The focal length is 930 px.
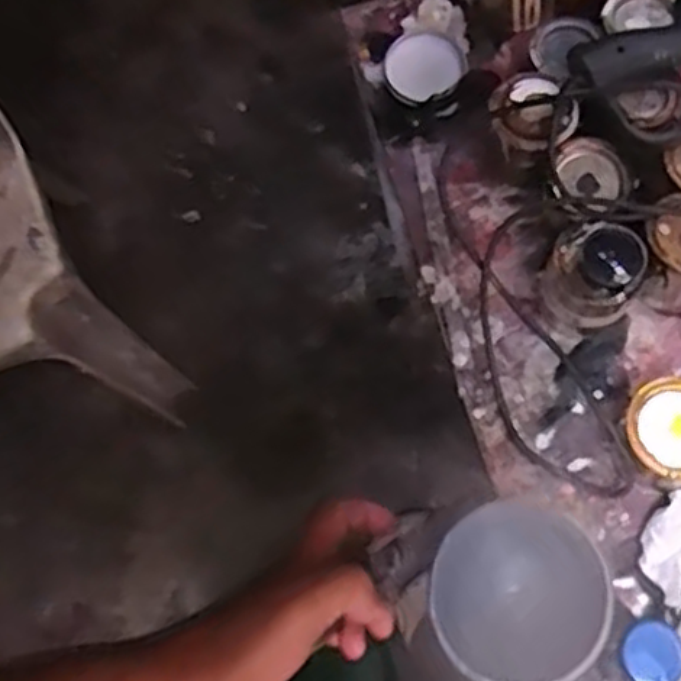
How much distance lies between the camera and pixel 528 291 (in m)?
0.77

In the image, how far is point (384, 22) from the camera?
88.9 centimetres

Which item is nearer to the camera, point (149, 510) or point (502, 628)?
point (502, 628)

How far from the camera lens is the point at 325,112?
5.450ft

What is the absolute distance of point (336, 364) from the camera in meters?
1.49

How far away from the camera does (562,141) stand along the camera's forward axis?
742mm

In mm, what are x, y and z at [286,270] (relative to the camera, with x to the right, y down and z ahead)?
(-93, -124, 1634)

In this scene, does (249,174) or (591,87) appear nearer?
(591,87)

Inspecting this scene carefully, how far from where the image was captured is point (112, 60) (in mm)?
1798

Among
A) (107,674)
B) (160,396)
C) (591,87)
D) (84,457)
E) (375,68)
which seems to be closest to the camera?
(107,674)

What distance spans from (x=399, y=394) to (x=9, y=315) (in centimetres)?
59.1

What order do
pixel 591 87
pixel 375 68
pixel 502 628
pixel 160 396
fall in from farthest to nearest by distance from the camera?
1. pixel 160 396
2. pixel 375 68
3. pixel 591 87
4. pixel 502 628

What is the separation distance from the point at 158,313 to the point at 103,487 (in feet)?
0.99

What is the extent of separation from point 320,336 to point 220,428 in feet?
0.69

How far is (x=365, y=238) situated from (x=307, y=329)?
0.604 feet

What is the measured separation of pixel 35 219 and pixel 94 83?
604 mm

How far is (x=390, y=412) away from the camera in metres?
1.50

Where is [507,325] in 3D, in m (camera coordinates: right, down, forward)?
(0.139, -0.012, 0.766)

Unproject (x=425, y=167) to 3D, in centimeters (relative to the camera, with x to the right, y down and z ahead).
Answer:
(7.6, -15.6, 82.8)

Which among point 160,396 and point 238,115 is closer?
point 160,396

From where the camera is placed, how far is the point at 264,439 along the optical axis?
151.2 centimetres

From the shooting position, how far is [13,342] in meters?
1.16

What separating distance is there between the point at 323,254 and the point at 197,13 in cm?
56.8
